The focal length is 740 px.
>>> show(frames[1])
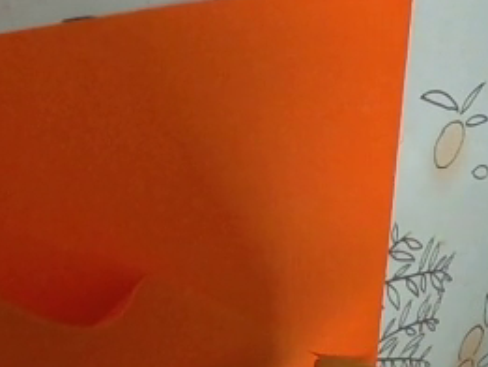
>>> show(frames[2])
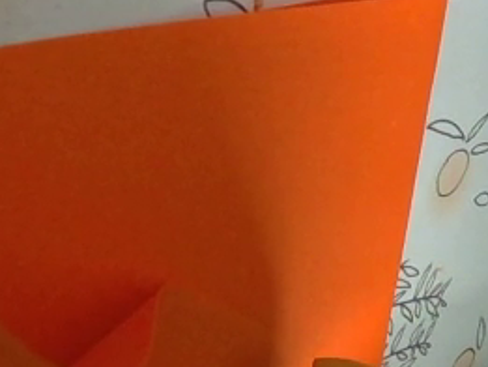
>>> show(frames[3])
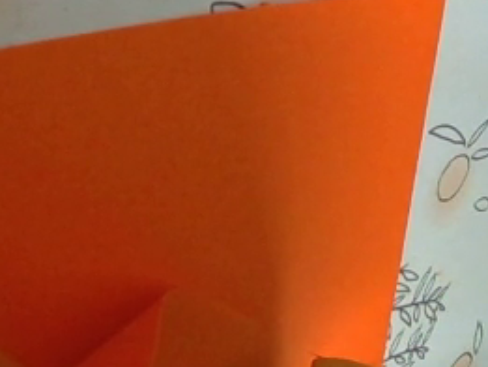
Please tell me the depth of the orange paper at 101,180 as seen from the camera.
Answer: 6.7 cm
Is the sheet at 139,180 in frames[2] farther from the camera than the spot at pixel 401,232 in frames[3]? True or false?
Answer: false
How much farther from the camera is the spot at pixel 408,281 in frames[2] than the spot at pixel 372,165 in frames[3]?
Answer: 2.4 cm
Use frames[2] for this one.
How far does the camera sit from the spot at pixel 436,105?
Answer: 10.4 cm
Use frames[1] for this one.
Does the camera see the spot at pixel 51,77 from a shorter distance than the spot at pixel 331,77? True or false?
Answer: true
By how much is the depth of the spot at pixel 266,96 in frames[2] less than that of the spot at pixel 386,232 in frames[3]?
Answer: 2.8 cm
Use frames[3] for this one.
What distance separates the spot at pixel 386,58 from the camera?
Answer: 8.8 cm
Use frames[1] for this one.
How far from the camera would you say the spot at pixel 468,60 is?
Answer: 11.2 cm
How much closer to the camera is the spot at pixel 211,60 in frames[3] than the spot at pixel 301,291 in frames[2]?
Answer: 2.5 cm
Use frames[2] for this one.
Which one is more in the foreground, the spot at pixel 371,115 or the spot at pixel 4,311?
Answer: the spot at pixel 4,311
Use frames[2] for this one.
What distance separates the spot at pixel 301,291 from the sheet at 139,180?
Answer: 3.4 cm
